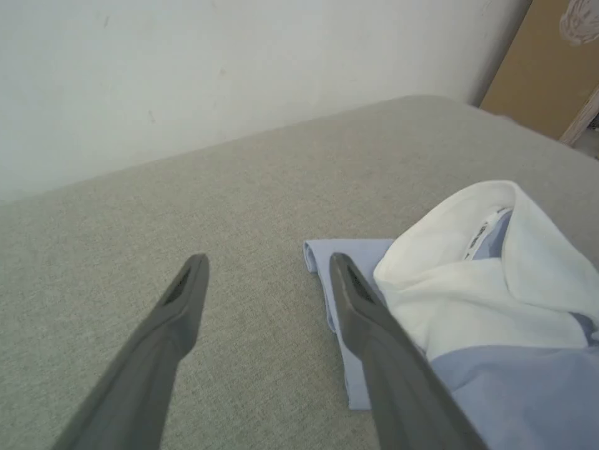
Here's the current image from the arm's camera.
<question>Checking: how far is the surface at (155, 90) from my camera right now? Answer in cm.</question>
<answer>42.7 centimetres.</answer>
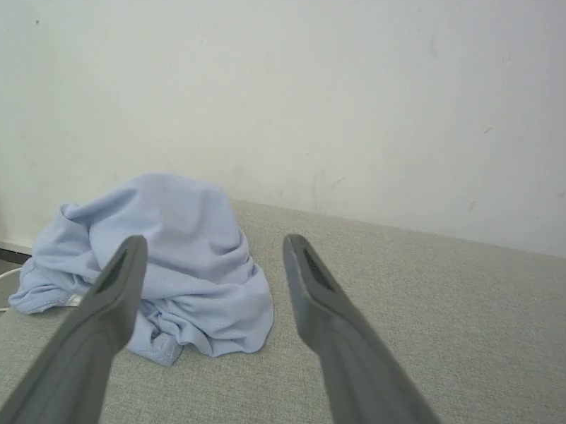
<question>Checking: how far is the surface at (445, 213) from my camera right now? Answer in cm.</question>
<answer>65.3 centimetres.</answer>
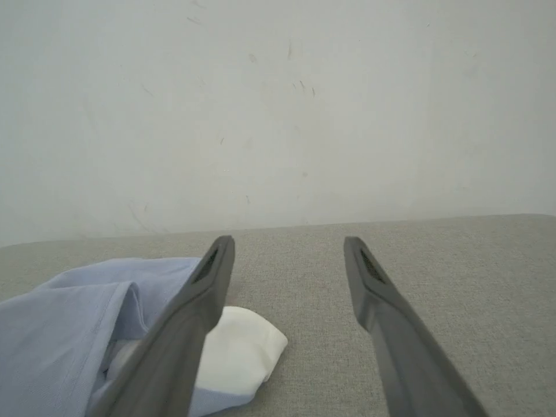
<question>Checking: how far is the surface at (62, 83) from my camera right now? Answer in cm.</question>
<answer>51.8 centimetres.</answer>
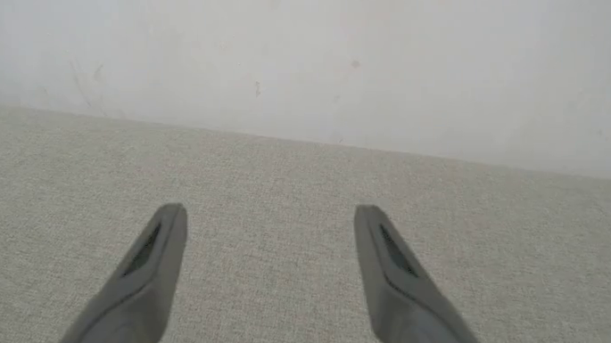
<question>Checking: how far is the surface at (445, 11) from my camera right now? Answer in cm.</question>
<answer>49.7 centimetres.</answer>
